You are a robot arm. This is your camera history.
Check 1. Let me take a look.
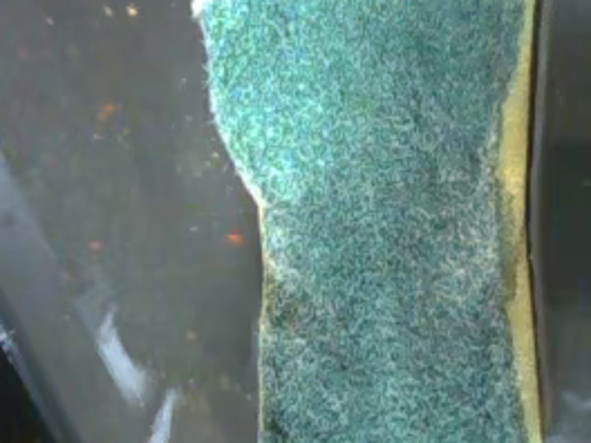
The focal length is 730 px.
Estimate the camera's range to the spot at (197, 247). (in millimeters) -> 160
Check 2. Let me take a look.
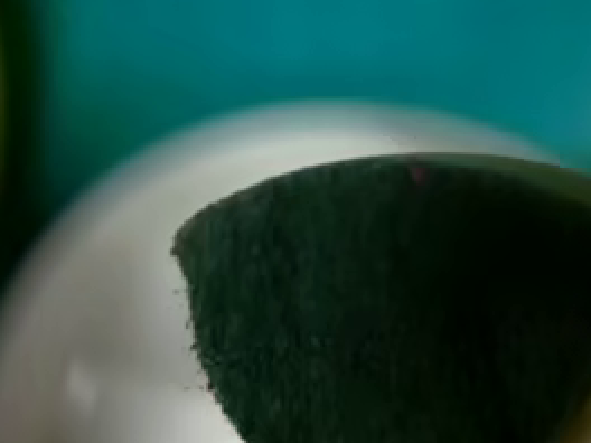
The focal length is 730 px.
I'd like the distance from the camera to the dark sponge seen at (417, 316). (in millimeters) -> 74
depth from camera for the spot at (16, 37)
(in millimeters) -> 189
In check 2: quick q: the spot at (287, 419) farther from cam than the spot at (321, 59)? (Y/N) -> N
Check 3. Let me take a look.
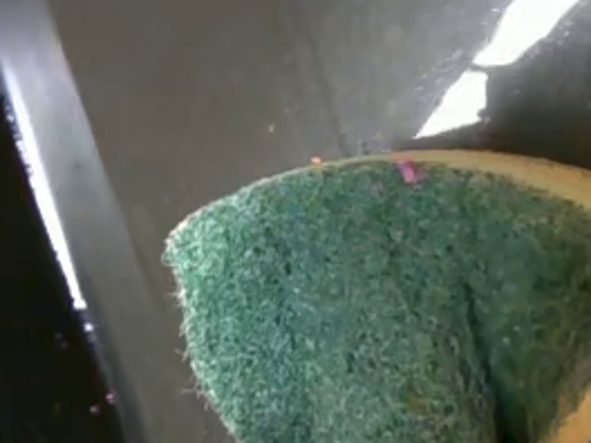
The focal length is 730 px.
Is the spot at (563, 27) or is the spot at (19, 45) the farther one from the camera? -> spot at (19, 45)
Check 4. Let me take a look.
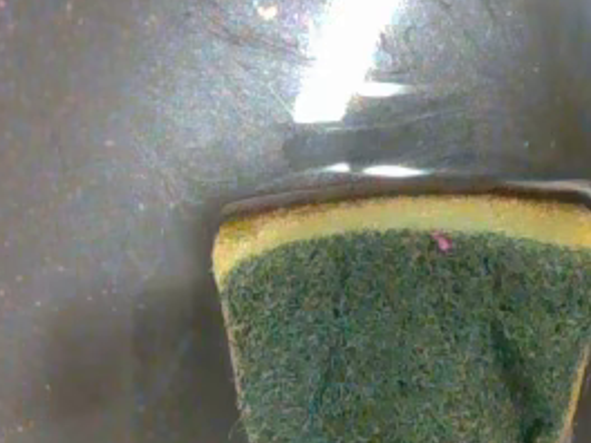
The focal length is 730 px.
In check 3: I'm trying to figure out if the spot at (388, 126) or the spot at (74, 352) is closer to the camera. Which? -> spot at (388, 126)
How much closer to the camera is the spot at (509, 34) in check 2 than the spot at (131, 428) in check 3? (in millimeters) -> 51
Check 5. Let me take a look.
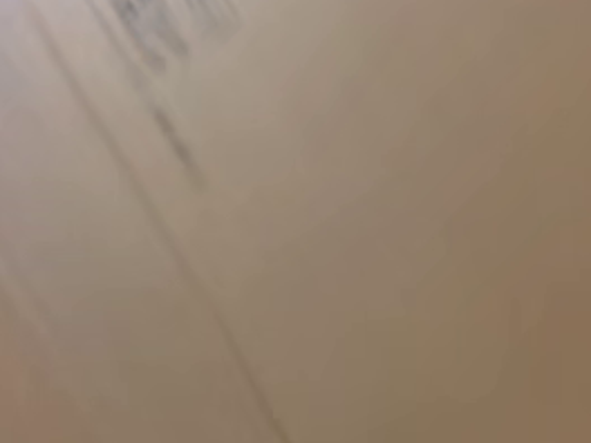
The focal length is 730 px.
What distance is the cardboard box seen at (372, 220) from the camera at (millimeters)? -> 649
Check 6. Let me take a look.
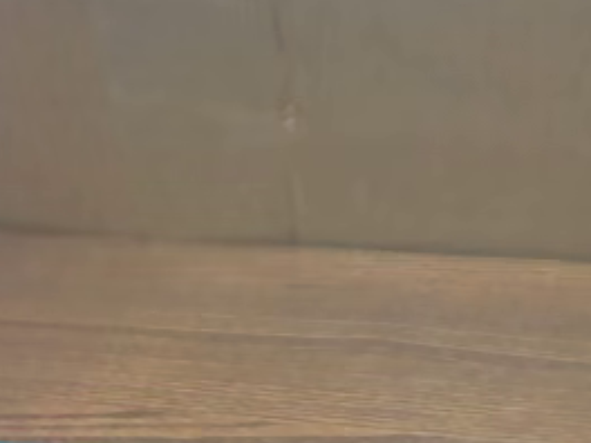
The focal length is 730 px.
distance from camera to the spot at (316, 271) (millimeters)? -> 616
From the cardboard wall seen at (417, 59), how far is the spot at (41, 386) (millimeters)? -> 359
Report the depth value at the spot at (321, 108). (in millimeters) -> 615
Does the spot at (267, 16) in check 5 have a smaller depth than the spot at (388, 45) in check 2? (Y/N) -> N
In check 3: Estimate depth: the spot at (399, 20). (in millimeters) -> 149
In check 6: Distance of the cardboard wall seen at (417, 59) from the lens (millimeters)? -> 578
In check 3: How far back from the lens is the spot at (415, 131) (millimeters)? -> 151
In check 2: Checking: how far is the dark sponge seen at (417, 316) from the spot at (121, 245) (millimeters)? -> 108
